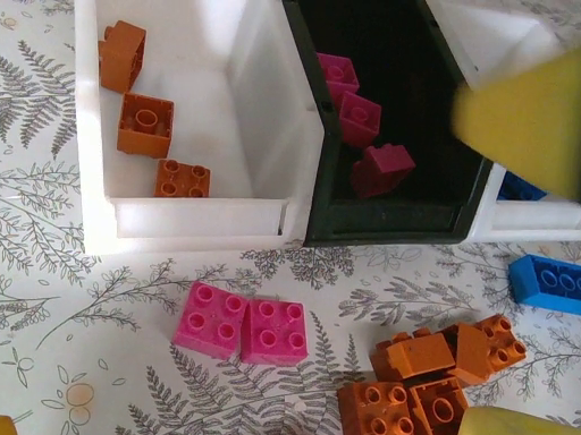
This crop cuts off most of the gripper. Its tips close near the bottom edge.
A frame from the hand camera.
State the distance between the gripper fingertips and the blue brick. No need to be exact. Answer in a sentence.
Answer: The distance from the fingertips to the blue brick is 32 cm.
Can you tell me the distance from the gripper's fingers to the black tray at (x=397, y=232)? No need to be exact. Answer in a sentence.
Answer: The straight-line distance between the gripper tips and the black tray is 22 cm.
